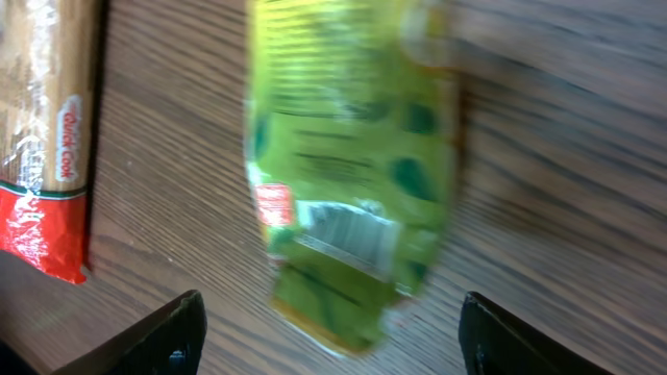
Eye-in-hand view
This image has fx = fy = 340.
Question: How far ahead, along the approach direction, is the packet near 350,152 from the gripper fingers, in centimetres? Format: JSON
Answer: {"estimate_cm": 1.6}

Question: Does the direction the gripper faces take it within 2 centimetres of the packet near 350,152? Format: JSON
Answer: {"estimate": false}

